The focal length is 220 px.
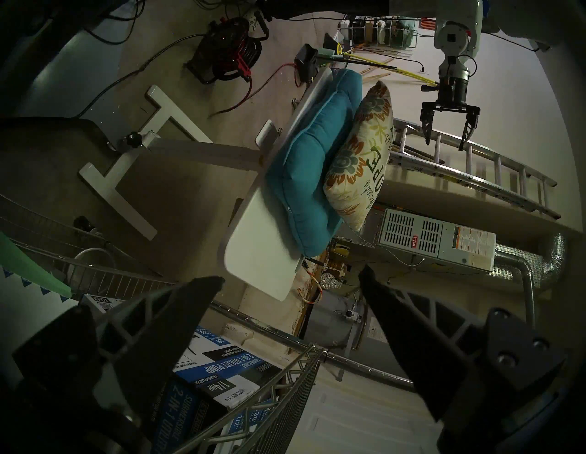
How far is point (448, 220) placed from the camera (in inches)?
83.29

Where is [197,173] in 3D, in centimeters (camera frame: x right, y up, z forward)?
(-52.4, 28.2, 123.2)

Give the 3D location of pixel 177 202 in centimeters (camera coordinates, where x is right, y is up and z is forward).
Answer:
(-59.7, 10.8, 114.9)

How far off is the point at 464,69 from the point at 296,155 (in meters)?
0.460

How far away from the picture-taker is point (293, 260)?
748 millimetres

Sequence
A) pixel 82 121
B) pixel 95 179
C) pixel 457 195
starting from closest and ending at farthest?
1. pixel 82 121
2. pixel 95 179
3. pixel 457 195

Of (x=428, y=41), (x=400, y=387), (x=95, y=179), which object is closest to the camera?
(x=400, y=387)

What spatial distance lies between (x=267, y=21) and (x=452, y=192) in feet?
6.528

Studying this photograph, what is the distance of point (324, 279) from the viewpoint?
2.209 m

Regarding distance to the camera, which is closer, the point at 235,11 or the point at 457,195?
the point at 235,11

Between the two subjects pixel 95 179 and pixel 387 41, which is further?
pixel 387 41

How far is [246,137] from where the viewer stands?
5.104 ft

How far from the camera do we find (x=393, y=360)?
1712 millimetres

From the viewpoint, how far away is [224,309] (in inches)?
20.16

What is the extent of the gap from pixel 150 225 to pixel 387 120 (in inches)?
42.23

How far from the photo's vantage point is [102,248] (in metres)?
0.683

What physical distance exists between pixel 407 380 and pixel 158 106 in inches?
49.97

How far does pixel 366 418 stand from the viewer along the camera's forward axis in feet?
3.745

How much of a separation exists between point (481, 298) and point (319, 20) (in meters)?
3.464

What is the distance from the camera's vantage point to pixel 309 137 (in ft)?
1.527

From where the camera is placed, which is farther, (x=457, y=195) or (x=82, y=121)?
(x=457, y=195)

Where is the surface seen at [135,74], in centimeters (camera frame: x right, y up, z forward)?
(-62.7, 60.3, 76.7)

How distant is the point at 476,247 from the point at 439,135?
1007mm
